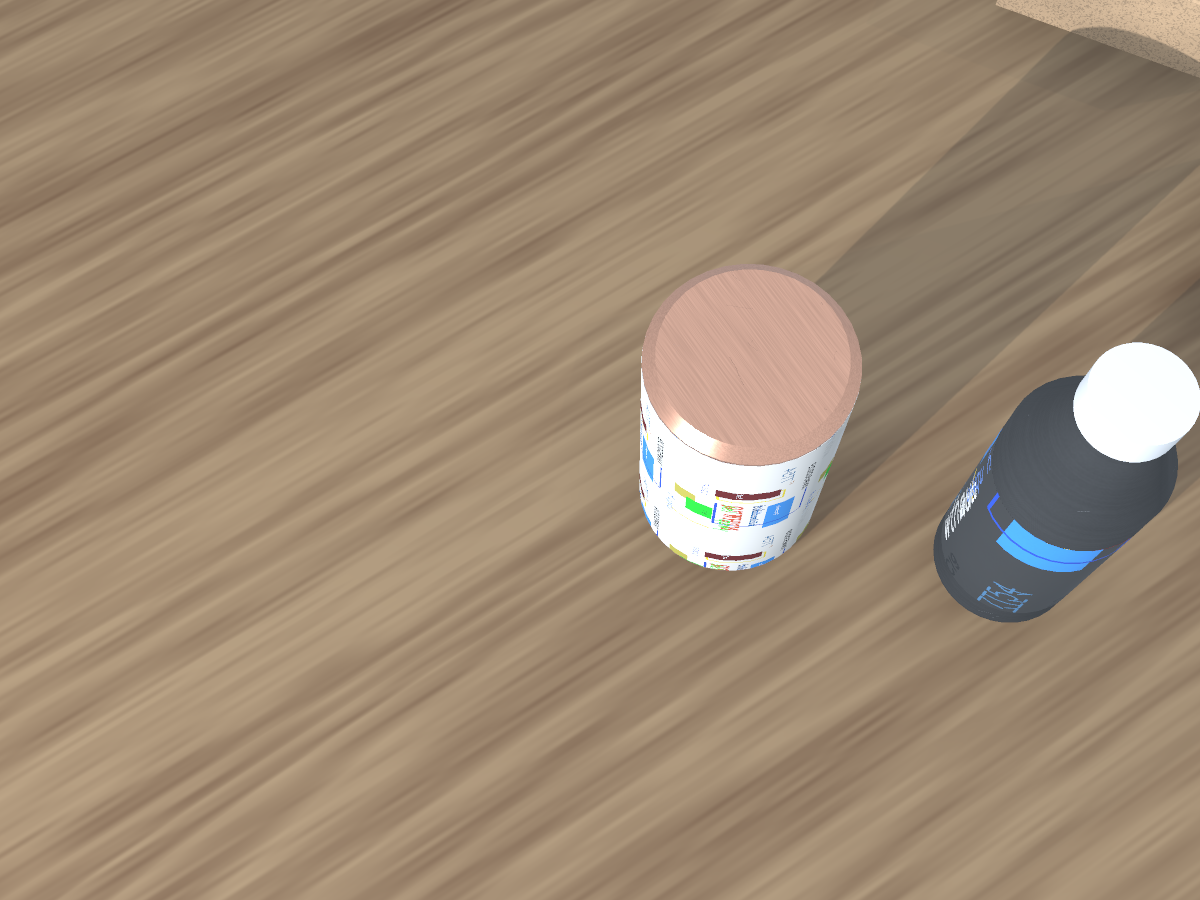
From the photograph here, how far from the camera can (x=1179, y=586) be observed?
51.9cm

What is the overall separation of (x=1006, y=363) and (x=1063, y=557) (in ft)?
0.437

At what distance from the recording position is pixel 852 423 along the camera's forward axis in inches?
21.42

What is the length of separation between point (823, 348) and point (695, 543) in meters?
0.104

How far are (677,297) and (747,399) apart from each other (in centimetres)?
3.9

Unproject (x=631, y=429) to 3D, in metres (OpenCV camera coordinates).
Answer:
(0.012, -0.008, 0.545)

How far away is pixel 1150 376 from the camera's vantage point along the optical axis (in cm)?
38.2

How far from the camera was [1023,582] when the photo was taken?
1.537 feet

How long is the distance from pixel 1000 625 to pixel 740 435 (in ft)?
0.530

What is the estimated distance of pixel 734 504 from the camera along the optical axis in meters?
0.448

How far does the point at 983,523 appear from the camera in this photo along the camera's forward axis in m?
0.458

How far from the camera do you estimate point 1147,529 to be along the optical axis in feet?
1.729

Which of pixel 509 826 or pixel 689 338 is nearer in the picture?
pixel 689 338

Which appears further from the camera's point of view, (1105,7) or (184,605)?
(1105,7)

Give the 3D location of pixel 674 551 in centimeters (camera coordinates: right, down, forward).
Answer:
(2.7, 3.7, 52.1)

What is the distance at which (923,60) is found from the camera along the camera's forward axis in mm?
601

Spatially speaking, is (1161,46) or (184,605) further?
(1161,46)

